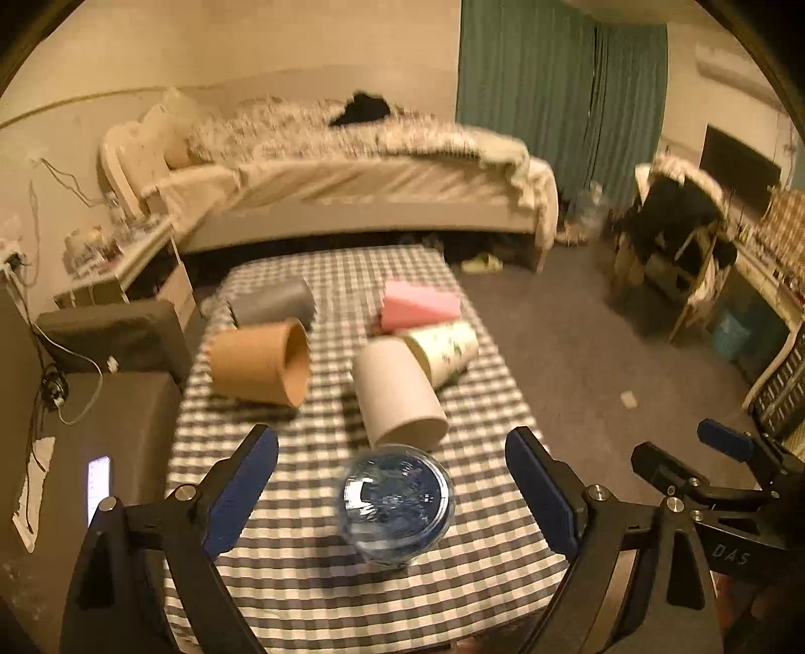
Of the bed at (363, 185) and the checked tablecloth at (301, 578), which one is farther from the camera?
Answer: The bed.
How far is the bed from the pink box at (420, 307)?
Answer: 99.4cm.
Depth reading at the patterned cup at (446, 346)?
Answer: 30.7cm.
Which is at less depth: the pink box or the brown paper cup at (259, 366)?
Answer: The brown paper cup.
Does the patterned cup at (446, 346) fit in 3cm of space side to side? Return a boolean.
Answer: False
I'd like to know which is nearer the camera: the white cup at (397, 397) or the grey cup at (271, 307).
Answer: The white cup.
